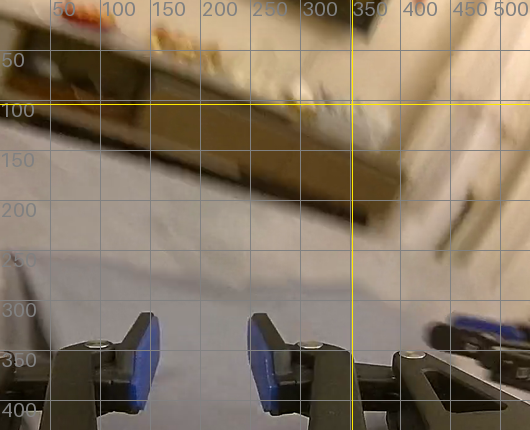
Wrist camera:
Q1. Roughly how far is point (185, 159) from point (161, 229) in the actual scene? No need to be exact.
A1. 1.2 m

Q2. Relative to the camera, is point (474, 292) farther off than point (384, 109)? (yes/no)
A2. No

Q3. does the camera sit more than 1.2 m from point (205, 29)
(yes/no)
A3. Yes

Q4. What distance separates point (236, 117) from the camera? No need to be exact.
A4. 1.7 m

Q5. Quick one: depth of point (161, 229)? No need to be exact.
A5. 0.5 m

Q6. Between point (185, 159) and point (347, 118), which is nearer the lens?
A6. Point (185, 159)

